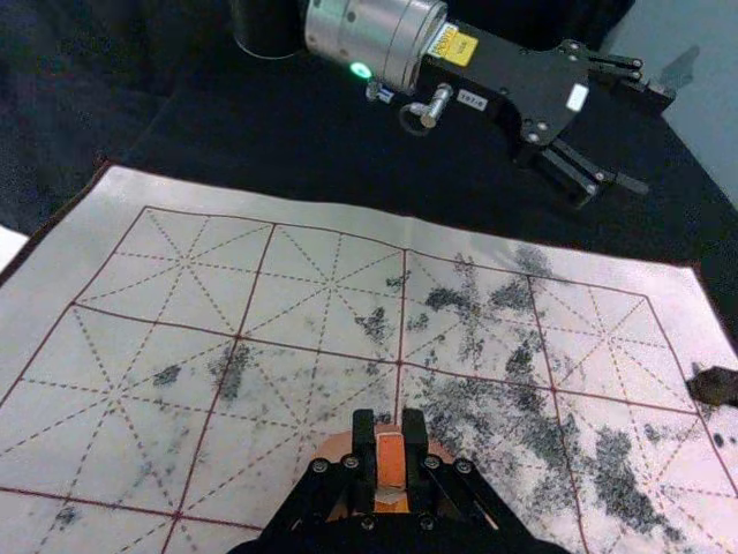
**Question:** hey which is further back, the spot at pixel (151, 344) or the spot at pixel (92, 218)
**Answer:** the spot at pixel (92, 218)

**Question:** hey which is further back, the spot at pixel (88, 499) or the spot at pixel (569, 155)
**Answer:** the spot at pixel (569, 155)

**Question:** hey which is further back, the spot at pixel (103, 248) or the spot at pixel (49, 501)
**Answer:** the spot at pixel (103, 248)

**Question:** Please verify whether the lens is less than 18 cm from the spot at pixel (686, 351). (yes/no)
**Answer:** no

**Question:** Please give distance of the spot at pixel (569, 155) from the spot at pixel (103, 248). Roughly is fine.
**Answer:** 30 cm

